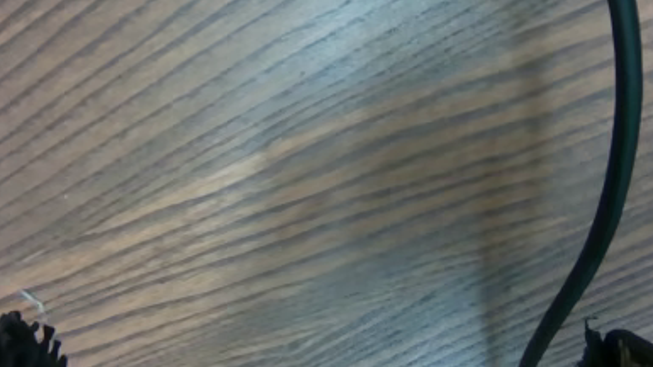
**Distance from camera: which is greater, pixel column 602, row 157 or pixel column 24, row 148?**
pixel column 24, row 148

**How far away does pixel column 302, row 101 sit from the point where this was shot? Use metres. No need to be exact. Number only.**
0.20

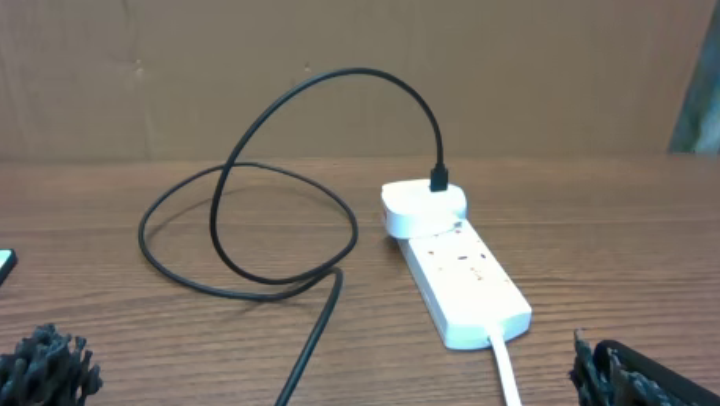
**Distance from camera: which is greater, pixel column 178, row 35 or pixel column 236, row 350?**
pixel column 178, row 35

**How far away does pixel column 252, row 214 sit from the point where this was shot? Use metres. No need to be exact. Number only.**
0.51

